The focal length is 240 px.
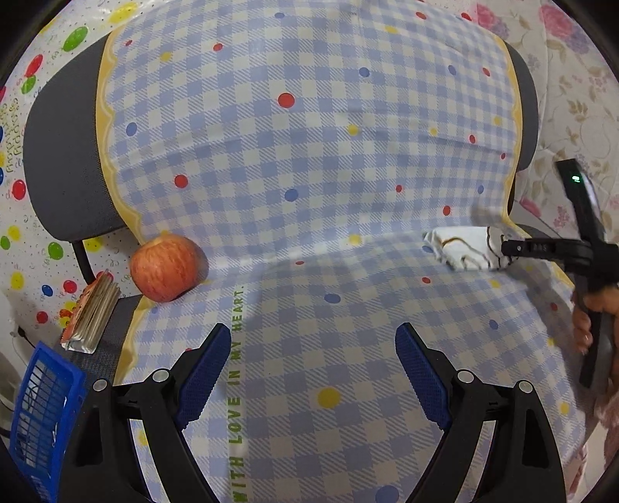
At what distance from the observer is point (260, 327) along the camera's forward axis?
0.637ft

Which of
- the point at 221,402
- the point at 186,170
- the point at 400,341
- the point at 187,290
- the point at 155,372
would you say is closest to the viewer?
the point at 155,372

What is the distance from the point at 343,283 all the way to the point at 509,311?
7.28 inches

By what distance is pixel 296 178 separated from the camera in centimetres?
23.0

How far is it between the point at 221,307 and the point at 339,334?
11.7cm

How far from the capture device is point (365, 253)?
26.7 cm

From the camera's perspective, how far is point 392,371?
15.3 centimetres

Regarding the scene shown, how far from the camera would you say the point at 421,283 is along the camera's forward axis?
217 millimetres

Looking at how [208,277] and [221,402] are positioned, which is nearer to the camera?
[221,402]

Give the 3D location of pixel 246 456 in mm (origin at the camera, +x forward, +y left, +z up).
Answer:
(114, 43, -126)

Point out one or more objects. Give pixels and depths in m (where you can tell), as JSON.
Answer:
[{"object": "blue basket", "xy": [42, 410]}, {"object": "wrapper", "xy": [460, 247], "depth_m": 0.264}, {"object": "red apple", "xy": [166, 268], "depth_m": 0.209}]

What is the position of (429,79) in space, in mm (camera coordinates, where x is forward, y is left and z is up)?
(192, -138, 216)

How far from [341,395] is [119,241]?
1.499ft

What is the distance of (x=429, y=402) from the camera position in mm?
68

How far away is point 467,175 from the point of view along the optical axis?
273 mm

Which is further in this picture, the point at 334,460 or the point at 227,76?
the point at 227,76

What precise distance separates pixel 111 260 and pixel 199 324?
1.116 feet

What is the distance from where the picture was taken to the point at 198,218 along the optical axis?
0.773ft
